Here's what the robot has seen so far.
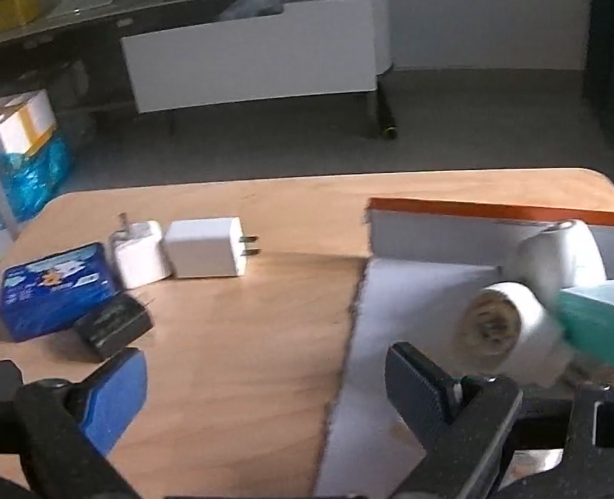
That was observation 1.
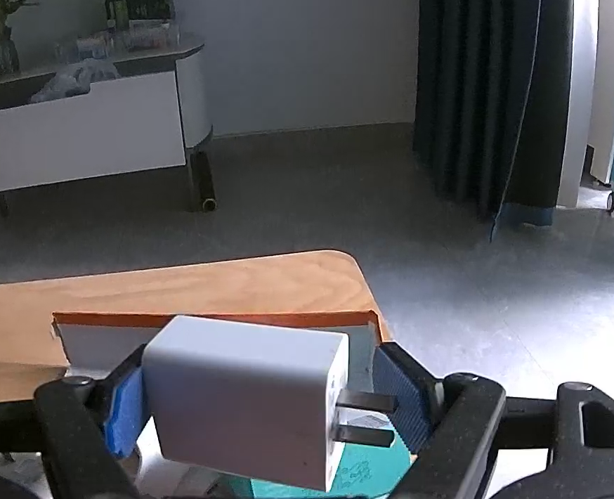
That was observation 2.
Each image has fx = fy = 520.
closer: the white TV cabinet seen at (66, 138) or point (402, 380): point (402, 380)
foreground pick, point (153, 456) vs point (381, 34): point (153, 456)
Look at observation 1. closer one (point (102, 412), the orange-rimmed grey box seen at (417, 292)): point (102, 412)
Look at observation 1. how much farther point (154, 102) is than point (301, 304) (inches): 32.9
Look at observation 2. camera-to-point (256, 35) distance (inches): 56.6
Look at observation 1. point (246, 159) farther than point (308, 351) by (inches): 39.3
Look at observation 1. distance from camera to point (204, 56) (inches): 43.8
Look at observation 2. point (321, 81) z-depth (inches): 61.0
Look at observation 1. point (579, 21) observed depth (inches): 53.7
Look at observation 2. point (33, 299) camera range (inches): 16.6
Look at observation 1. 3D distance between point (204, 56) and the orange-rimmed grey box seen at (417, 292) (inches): 37.3
